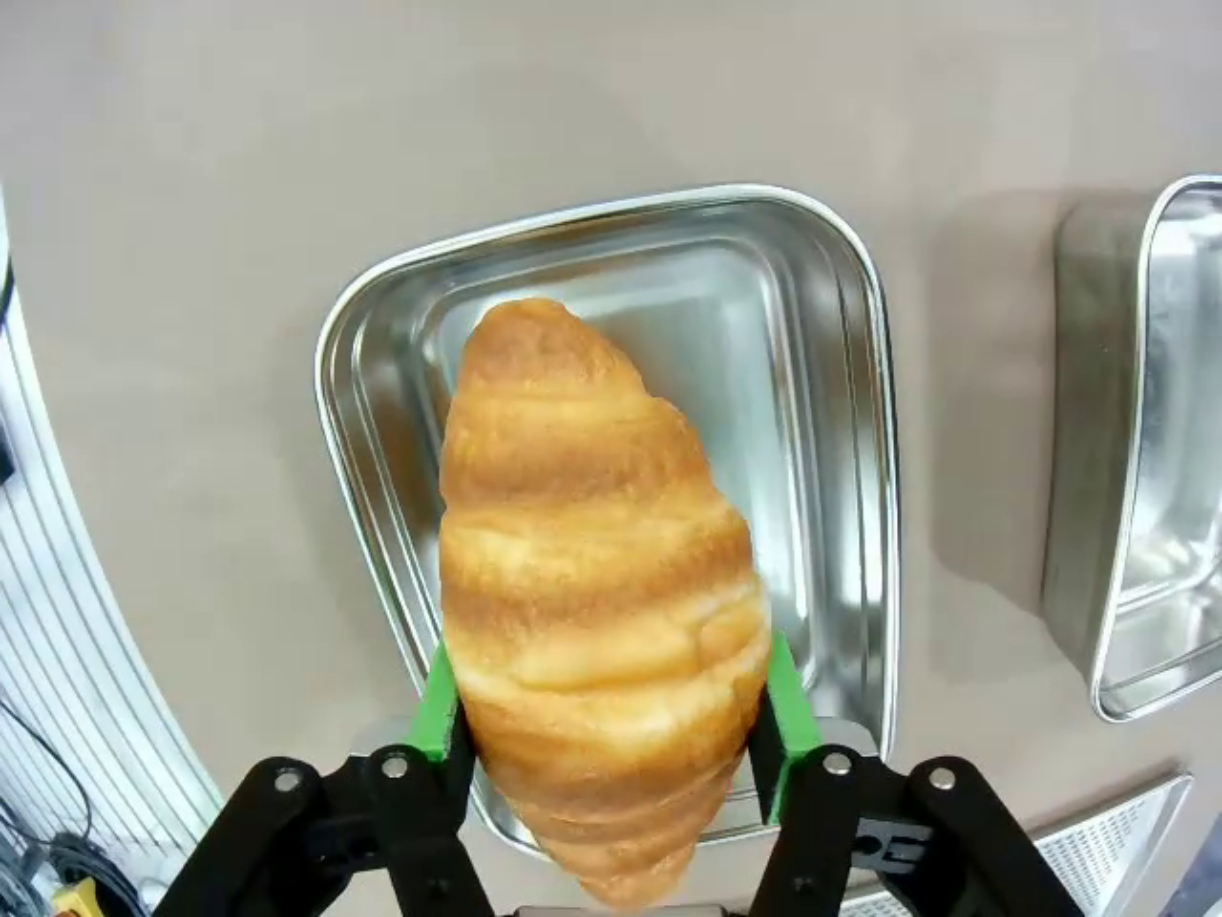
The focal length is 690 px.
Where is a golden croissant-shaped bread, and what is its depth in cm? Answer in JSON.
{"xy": [604, 602], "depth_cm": 10.4}
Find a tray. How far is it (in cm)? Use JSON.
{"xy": [1110, 430], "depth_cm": 16.5}
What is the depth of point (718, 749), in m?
0.112
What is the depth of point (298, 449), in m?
0.210
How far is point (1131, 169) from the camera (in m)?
0.174
